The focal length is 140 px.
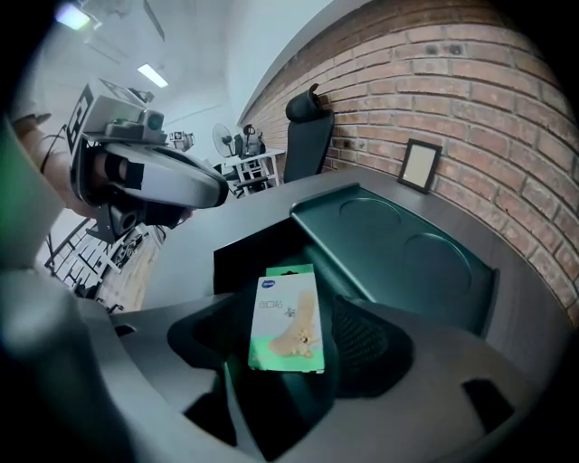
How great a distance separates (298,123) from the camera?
28.44 inches

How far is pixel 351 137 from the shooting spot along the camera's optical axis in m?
0.54

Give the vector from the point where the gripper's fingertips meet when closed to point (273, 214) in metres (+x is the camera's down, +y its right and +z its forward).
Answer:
(-0.088, -0.036, 0.243)

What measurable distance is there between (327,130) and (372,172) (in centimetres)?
25.8

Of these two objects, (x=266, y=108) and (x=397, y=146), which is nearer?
(x=397, y=146)

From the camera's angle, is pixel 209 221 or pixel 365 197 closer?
pixel 365 197

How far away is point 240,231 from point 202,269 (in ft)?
0.39

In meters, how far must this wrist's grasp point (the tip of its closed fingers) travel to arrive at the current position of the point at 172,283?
0.28

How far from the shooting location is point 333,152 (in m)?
0.70

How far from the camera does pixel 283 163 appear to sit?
138.0cm

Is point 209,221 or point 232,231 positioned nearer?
point 232,231

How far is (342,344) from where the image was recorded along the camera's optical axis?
0.07 metres

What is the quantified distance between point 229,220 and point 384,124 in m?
0.64

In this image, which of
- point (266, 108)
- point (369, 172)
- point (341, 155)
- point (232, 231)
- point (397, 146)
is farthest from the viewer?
point (266, 108)

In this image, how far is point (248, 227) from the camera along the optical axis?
0.32 m

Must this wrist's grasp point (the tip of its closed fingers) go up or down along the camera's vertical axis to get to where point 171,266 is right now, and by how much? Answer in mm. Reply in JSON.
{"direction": "down", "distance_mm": 39}

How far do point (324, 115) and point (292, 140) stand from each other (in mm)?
348

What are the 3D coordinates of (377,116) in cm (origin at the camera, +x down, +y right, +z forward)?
(-42.6, 33.2, 37.4)

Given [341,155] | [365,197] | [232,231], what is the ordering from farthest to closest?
[341,155] → [232,231] → [365,197]

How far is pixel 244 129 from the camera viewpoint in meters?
1.82

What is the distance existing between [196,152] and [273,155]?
11.355 feet

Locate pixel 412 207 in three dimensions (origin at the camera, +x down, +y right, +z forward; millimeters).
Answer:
(-54, 316, 282)

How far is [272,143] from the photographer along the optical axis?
1.56 metres

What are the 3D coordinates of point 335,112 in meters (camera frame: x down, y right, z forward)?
(-0.586, 0.227, 0.546)

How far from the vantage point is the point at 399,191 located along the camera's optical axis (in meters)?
0.35

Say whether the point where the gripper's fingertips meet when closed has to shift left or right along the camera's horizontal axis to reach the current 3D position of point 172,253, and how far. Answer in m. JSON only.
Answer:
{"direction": "left", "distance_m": 0.314}

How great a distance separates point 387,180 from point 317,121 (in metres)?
0.43
